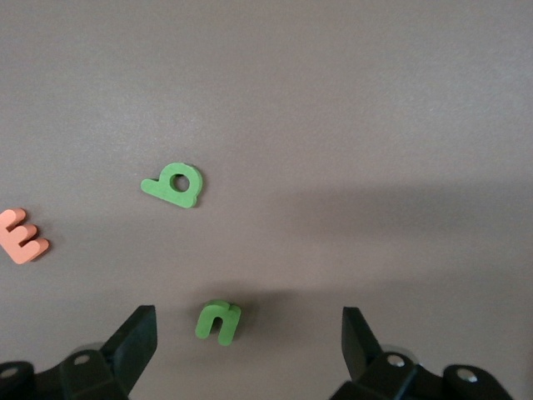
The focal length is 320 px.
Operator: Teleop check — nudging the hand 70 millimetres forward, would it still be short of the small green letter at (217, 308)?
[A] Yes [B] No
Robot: B
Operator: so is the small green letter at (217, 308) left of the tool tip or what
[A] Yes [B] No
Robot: A
